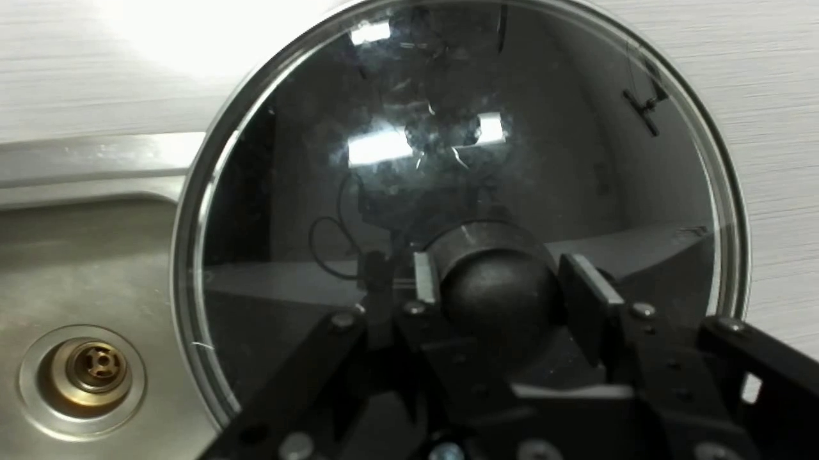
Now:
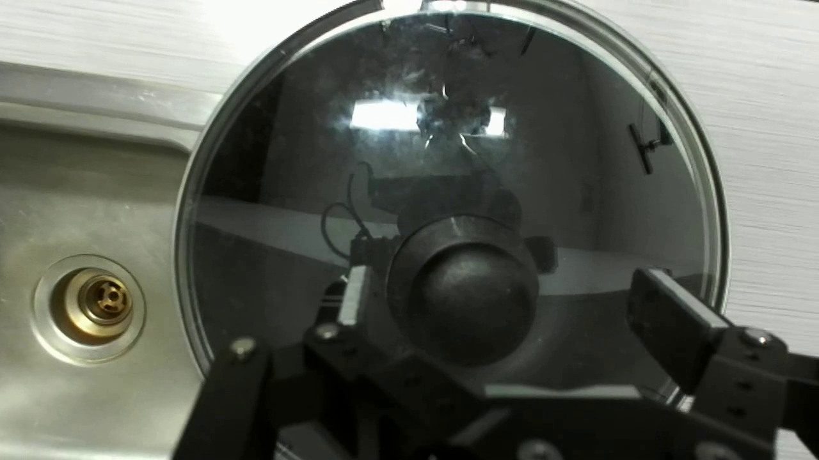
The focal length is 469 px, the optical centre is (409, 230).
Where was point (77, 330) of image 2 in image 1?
[73, 405]
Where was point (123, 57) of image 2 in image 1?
[68, 115]
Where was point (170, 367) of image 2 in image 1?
[185, 417]
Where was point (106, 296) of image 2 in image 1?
[96, 363]
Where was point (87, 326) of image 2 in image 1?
[83, 398]
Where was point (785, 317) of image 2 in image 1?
[769, 225]
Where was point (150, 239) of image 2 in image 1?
[130, 294]
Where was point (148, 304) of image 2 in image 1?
[146, 360]
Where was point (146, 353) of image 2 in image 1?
[156, 410]
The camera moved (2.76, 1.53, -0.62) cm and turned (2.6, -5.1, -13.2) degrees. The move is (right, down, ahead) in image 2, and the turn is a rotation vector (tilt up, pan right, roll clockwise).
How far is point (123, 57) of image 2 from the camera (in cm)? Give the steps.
Match in image 1: (68, 115)
Lens distortion: small
Corrected for the turn = (68, 115) rotated by (-2.6, 5.1, 13.2) degrees = (161, 78)
Disparity in x = 161 - 123 = 38 px
Pixels from centre = 161 - 409 = -248 px
Depth = (focal length × move right - pixels from centre × move ahead) / disparity = (469 × 2.76 - (-248) × (-0.62)) / 38 = (1294.44 - 153.76) / 38 = 1140.68 / 38 = 30.0 cm
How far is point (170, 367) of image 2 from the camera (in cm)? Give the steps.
Match in image 1: (185, 417)
Lens distortion: small
Corrected for the turn = (185, 417) rotated by (-2.6, 5.1, 13.2) degrees = (193, 383)
Disparity in x = 193 - 170 = 23 px
Pixels from centre = 193 - 409 = -216 px
Depth = (focal length × move right - pixels from centre × move ahead) / disparity = (469 × 2.76 - (-216) × (-0.62)) / 23 = (1294.44 - 133.92) / 23 = 1160.52 / 23 = 50.5 cm
